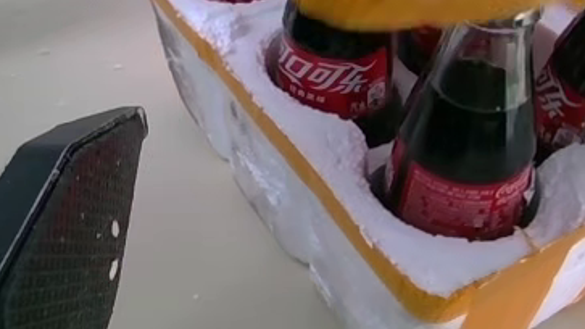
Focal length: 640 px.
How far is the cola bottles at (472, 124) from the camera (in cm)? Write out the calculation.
Real size ≈ 4.3 cm
Endpoints: (402, 124), (534, 124)
Size in pixels = 534 - 402 = 132 px
Depth = focal length · real size / size in pixels = 640 · 4.3 / 132 = 20.8 cm
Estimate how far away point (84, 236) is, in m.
0.077
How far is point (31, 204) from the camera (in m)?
0.068
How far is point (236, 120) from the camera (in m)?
0.294
